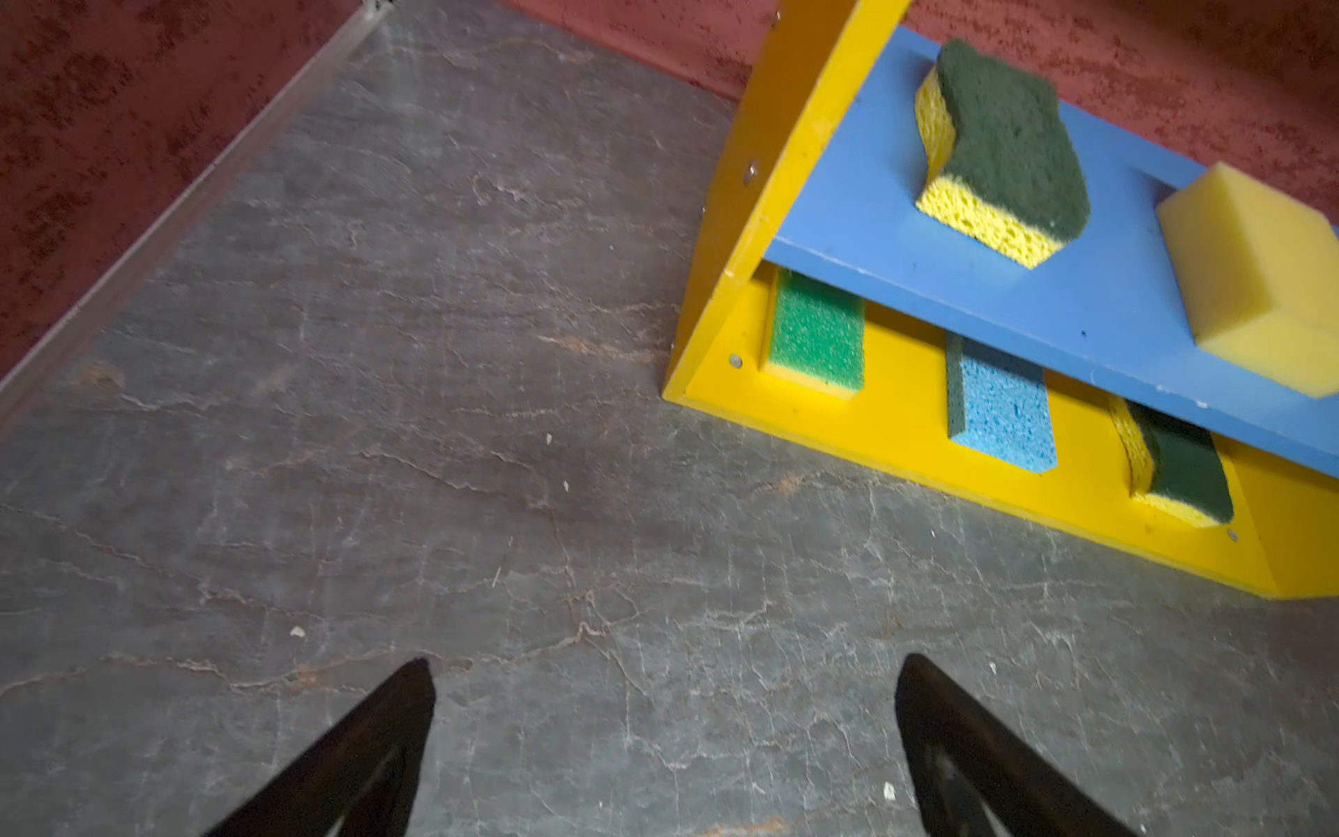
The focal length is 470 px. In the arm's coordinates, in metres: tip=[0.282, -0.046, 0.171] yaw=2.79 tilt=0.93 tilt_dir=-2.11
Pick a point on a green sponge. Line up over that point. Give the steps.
Green sponge: at (816, 337)
Going straight down, the gripper lands at: (582, 670)
Offset right in the image: about 0.143 m
Offset up in the image: about 0.188 m
Image right, in the arm's axes = (cos(yaw), sin(yaw)) = (cos(2.79), sin(2.79)) = (-0.939, 0.344)
Image up, in the arm's axes = (-sin(yaw), cos(yaw)) = (-0.344, -0.939)
Move = offset right * image right + offset up * image up = 0.143 * (-0.939, 0.344) + 0.188 * (-0.344, -0.939) = (-0.199, -0.127) m
Target = tip + move = (0.282, -0.046) + (-0.199, -0.127) = (0.083, -0.173) m
Distance to move = sqrt((-0.199)^2 + (-0.127)^2) = 0.236 m
Lined up before the move (within 0.02 m)? 0.236 >= 0.02, so no
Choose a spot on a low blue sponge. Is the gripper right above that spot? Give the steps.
Low blue sponge: at (1003, 413)
Going straight down, the gripper lands at: (582, 670)
Offset right in the image: about 0.291 m
Offset up in the image: about 0.151 m
Image right, in the arm's axes = (cos(yaw), sin(yaw)) = (cos(2.79), sin(2.79)) = (-0.939, 0.344)
Image up, in the arm's axes = (-sin(yaw), cos(yaw)) = (-0.344, -0.939)
Move = offset right * image right + offset up * image up = 0.291 * (-0.939, 0.344) + 0.151 * (-0.344, -0.939) = (-0.325, -0.042) m
Target = tip + move = (0.282, -0.046) + (-0.325, -0.042) = (-0.043, -0.088) m
Distance to move = sqrt((-0.325)^2 + (-0.042)^2) = 0.328 m
Lined up (within 0.02 m)? 0.328 >= 0.02, so no
